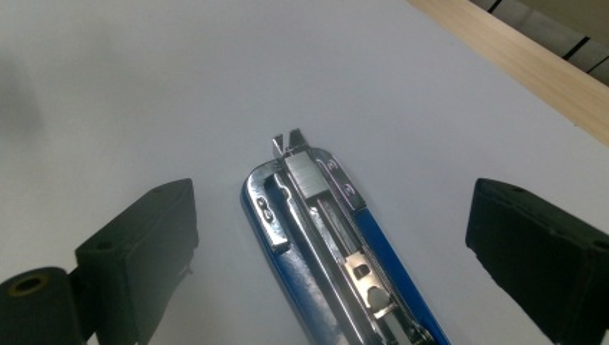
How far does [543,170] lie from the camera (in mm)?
192

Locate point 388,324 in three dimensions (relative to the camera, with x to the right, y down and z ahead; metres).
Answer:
(0.031, 0.056, 0.114)

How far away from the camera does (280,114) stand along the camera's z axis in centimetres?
21.1

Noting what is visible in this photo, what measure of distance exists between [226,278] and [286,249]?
33 mm

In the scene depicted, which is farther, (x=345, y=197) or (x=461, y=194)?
(x=461, y=194)

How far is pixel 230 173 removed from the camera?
184mm

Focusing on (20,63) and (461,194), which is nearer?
(461,194)

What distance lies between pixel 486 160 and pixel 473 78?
3.13 inches

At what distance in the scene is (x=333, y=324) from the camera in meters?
0.130

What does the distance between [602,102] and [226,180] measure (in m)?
0.311

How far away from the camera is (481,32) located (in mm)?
309

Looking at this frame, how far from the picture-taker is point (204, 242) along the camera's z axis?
0.160 metres

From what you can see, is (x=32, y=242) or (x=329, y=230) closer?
(x=329, y=230)

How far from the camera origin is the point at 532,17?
119.9 cm

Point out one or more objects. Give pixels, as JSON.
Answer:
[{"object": "stapler", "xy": [372, 243]}]

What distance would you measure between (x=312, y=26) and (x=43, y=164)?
0.721 feet

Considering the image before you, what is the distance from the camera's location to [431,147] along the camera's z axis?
0.200m

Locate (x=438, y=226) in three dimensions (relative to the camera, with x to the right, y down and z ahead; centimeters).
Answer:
(7.3, 3.0, 17.0)
